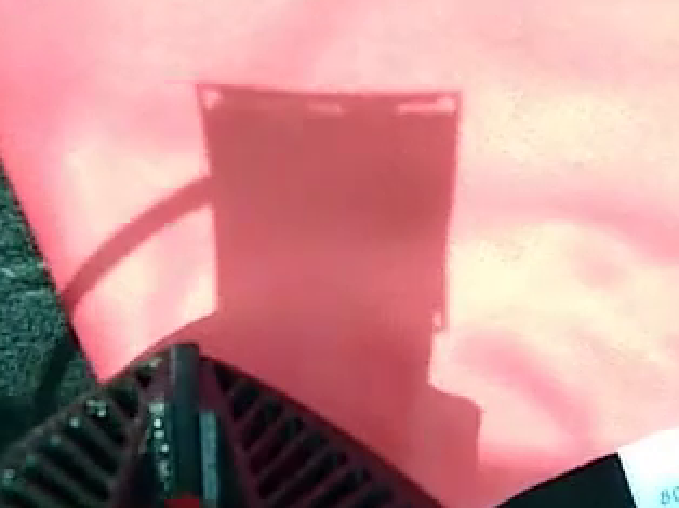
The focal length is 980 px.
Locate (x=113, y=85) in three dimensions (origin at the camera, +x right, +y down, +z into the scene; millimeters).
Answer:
(-37, -28, 159)

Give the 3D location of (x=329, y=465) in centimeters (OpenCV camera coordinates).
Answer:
(-0.1, 2.3, 10.9)

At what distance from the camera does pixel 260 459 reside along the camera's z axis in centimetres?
11.1

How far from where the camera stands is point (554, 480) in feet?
0.677

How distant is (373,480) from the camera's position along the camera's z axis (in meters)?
0.104

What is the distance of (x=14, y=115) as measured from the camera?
159mm

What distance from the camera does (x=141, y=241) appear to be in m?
0.168

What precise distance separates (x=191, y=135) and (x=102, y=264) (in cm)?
2.8

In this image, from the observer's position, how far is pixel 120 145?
162 mm

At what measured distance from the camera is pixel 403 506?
101 mm

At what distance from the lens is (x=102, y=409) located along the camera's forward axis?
0.115 m

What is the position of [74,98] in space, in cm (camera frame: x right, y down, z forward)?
(-4.3, -2.6, 15.9)

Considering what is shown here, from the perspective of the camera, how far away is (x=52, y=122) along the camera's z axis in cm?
16.0
